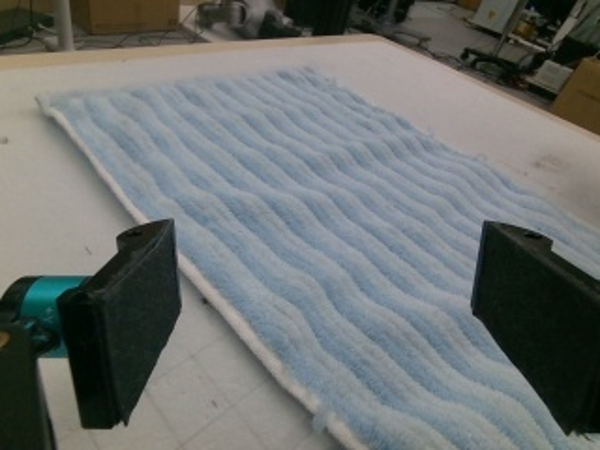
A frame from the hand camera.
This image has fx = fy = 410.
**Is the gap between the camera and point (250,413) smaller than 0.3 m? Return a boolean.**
true

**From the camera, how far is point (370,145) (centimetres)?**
about 31.9 cm

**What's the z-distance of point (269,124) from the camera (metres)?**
about 0.309 m

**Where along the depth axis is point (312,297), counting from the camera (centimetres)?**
about 18.7 cm

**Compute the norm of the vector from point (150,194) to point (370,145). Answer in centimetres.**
about 17.6 cm

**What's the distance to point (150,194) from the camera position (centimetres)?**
about 21.5 cm

